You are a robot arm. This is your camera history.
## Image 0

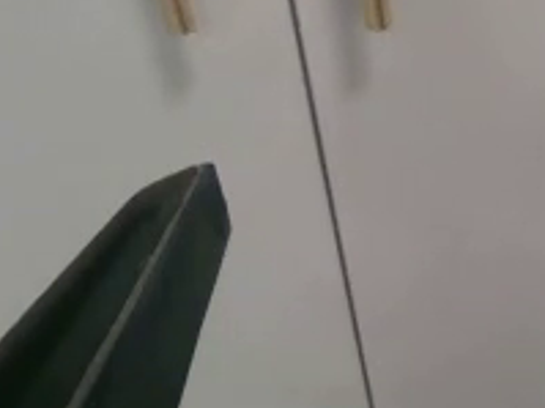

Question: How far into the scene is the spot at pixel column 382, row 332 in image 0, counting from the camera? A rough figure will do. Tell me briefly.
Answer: Close to 50 centimeters.

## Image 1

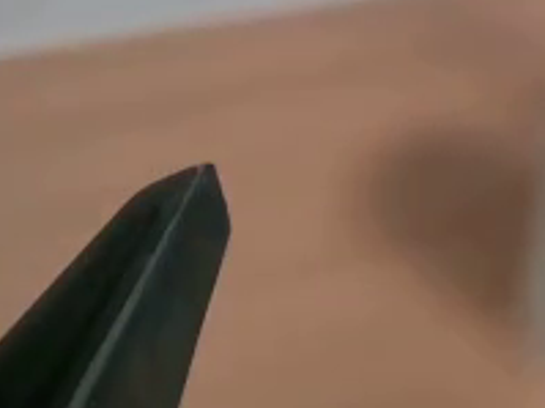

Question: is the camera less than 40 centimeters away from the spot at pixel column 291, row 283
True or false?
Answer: False

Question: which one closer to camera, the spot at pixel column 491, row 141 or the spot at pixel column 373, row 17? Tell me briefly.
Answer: Going with the spot at pixel column 491, row 141.

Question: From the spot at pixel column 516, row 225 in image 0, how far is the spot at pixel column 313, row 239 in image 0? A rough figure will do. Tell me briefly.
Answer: Just about 10 centimeters.

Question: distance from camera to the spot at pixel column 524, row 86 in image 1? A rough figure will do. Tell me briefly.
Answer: The camera is 80 centimeters from the spot at pixel column 524, row 86 in image 1.

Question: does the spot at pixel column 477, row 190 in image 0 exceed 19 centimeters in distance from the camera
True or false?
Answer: True

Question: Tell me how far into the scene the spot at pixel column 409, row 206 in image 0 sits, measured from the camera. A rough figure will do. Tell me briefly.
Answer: That's 44 centimeters.

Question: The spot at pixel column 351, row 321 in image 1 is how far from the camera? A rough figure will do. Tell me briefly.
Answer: That's 61 centimeters.

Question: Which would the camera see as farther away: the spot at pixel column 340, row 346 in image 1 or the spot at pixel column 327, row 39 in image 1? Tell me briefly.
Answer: The spot at pixel column 327, row 39 in image 1 is further.

